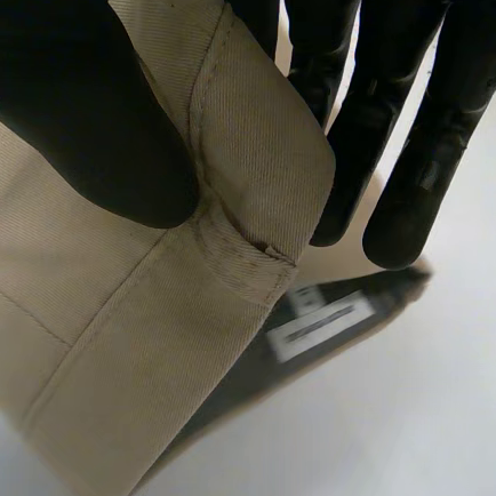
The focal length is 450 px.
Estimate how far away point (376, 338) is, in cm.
26.3
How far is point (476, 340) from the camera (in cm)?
30.1
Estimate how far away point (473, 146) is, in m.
0.45
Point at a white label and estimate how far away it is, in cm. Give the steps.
Pixel: (312, 328)
Edge pixels: (314, 311), (328, 339)
Apparent size = sqrt((328 - 314)^2 + (339 - 311)^2) = 31 px
Real size ≈ 1.7 cm
Distance = focal length * real size / apparent size = 450 * 1.7 / 31 = 24.7 cm
